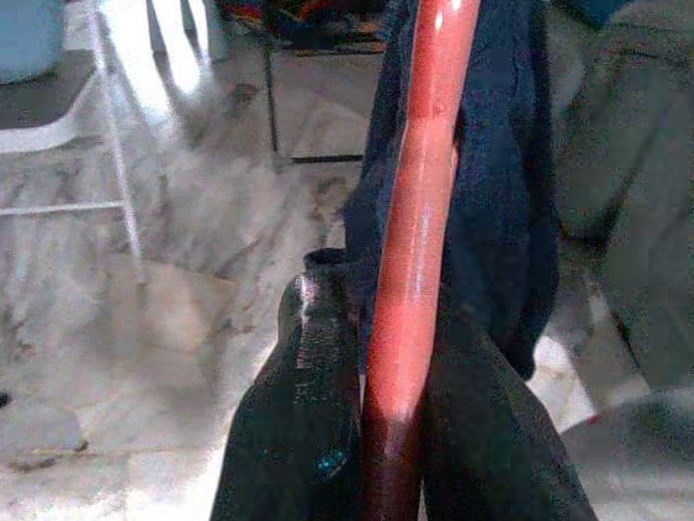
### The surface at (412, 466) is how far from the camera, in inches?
That's 2.6 inches.

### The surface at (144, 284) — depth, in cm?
113.2 centimeters, roughly.

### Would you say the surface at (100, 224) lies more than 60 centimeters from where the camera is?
Yes.

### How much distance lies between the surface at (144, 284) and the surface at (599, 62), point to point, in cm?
roughly 106.3 centimeters

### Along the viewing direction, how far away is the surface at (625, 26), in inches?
I'd say 35.6 inches.

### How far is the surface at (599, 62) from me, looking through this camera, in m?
It's about 0.969 meters away.

